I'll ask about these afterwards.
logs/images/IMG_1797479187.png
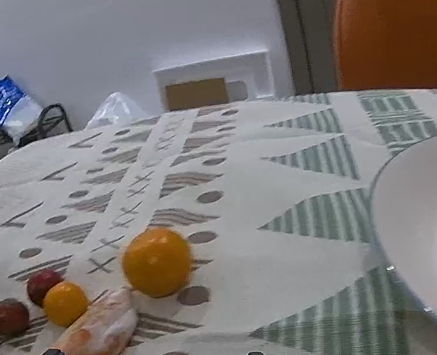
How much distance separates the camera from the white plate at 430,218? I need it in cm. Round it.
Roughly 22 centimeters

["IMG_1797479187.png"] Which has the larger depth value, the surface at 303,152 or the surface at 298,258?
The surface at 303,152

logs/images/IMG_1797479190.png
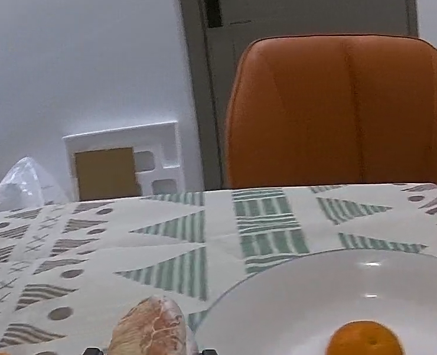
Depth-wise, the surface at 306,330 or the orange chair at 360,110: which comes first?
The surface at 306,330

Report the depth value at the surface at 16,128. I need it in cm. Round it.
Roughly 168 centimeters

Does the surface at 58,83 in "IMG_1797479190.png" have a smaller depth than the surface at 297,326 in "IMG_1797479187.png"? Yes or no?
No

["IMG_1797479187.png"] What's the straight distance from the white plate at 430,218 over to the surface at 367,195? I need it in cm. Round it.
Roughly 6 centimeters

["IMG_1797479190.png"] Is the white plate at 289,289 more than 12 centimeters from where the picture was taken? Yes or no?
Yes

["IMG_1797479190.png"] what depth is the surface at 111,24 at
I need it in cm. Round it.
Roughly 154 centimeters

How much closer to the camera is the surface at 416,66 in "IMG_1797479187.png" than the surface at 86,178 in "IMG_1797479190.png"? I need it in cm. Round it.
106 centimeters

